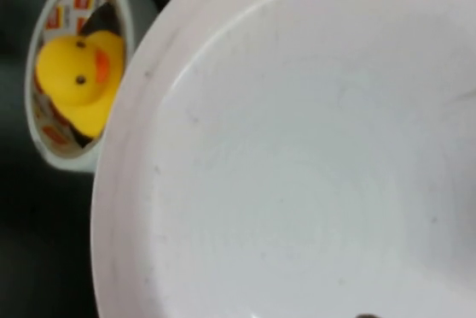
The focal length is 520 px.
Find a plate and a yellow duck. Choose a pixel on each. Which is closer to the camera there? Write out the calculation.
Plate: at (317, 164), depth ~ 18.5 cm
Yellow duck: at (78, 68), depth ~ 22.0 cm
Depths: 18.5 < 22.0
Closer to the camera: plate
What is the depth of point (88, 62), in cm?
22.1
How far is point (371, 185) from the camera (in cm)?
17.2
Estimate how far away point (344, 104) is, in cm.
18.0
